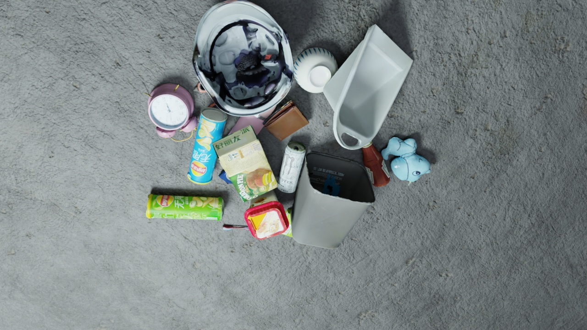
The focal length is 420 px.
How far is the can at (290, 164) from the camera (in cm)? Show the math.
Edges: (297, 142), (285, 192)
True size parallel to the image plane ≈ 15.2 cm
Apparent size = sqrt((297 - 285)^2 + (192 - 142)^2) = 51 px
Depth = focal length * true size / apparent size = 420 * 15.2 / 51 = 125.2 cm
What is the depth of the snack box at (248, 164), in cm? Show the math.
Edges: (231, 133), (260, 195)
True size parallel to the image plane ≈ 18.6 cm
Apparent size = sqrt((260 - 231)^2 + (195 - 133)^2) = 68 px
Depth = focal length * true size / apparent size = 420 * 18.6 / 68 = 114.9 cm
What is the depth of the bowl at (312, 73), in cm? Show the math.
Edges: (327, 50), (301, 87)
True size parallel to the image plane ≈ 11.8 cm
Apparent size = sqrt((327 - 301)^2 + (87 - 50)^2) = 45 px
Depth = focal length * true size / apparent size = 420 * 11.8 / 45 = 110.1 cm
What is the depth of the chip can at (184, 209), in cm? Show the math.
Edges: (146, 206), (223, 208)
True size parallel to the image plane ≈ 22.7 cm
Apparent size = sqrt((223 - 146)^2 + (208 - 206)^2) = 77 px
Depth = focal length * true size / apparent size = 420 * 22.7 / 77 = 123.8 cm
